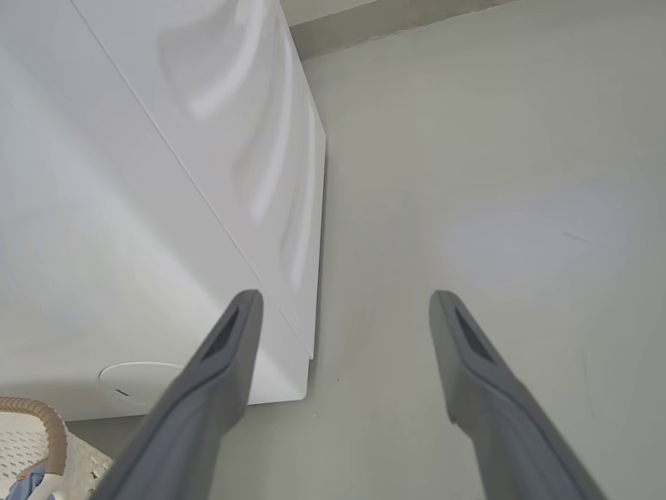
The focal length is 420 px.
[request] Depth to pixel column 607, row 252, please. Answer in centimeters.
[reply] 37.9 centimeters or so.
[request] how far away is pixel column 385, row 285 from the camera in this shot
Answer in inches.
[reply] It's roughly 17.0 inches from the lens.
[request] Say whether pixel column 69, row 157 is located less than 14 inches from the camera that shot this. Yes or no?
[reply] Yes.
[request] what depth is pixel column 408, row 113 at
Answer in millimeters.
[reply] The camera is 590 millimeters from pixel column 408, row 113.
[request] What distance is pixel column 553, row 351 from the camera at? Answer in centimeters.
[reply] About 34.7 centimeters.
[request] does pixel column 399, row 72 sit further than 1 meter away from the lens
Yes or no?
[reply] No.
